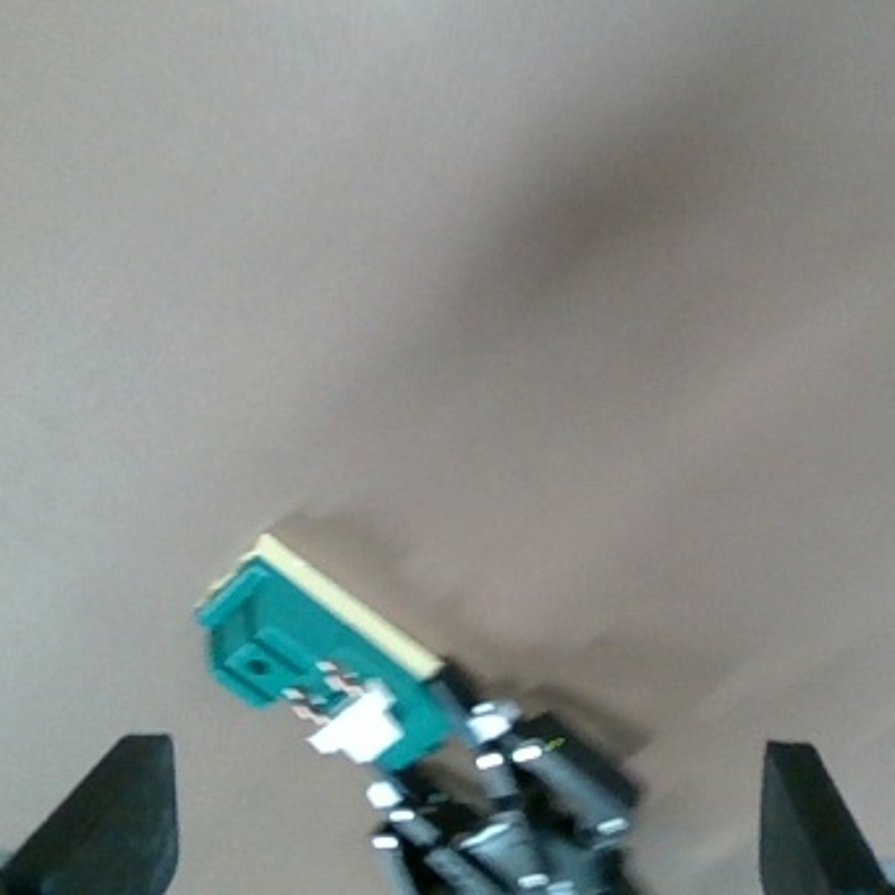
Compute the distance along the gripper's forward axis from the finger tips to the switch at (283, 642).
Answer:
24.6 centimetres
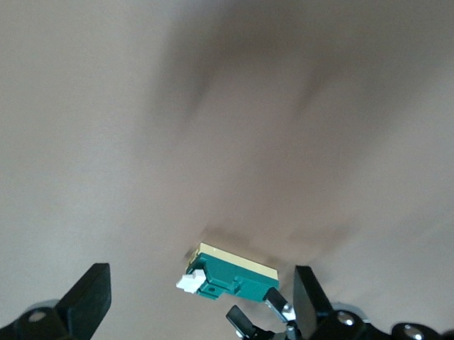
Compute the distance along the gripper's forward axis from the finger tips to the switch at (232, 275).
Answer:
22.3 centimetres
